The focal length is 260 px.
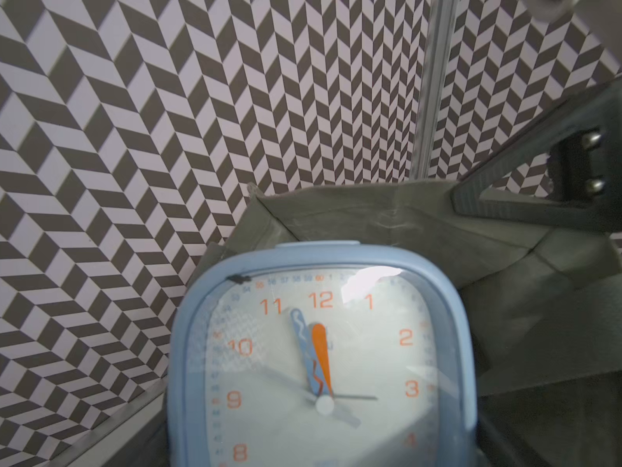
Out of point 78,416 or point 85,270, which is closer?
point 85,270

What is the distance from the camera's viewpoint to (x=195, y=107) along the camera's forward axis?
0.31 metres

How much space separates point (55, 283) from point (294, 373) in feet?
1.17

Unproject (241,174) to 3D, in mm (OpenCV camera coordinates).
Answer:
(-103, -81, 385)

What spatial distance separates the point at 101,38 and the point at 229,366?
11.94 inches

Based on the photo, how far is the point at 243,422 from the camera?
7.0cm

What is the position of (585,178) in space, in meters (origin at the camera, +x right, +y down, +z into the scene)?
(0.143, -0.027, 0.146)

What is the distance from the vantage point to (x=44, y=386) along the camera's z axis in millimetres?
314

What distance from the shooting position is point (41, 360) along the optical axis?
0.30 metres

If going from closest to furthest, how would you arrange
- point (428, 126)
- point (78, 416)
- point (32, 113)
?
point (32, 113) < point (78, 416) < point (428, 126)

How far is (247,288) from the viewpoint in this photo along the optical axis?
0.08 meters

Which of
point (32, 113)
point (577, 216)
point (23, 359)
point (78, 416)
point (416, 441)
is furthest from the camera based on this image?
point (78, 416)

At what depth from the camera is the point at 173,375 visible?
0.07 m

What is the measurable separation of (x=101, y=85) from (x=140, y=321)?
11.41 inches

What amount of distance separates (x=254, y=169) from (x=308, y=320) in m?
0.35

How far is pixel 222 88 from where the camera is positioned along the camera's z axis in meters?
0.32

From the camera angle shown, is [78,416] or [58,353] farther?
[78,416]

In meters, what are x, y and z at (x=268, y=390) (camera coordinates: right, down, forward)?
(-0.012, 0.042, 0.072)

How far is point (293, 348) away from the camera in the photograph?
7.4 centimetres

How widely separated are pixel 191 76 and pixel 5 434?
0.48 metres

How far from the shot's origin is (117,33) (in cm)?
23.4

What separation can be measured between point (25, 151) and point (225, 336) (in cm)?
29.6

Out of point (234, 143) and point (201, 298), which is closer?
point (201, 298)
